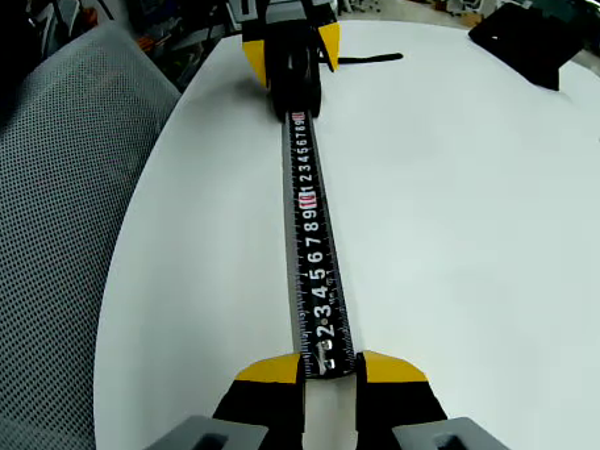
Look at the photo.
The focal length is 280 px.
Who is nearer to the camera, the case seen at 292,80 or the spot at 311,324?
the spot at 311,324
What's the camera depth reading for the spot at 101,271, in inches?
7.7 inches
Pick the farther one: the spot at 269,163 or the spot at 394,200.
the spot at 269,163
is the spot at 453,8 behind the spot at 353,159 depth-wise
yes
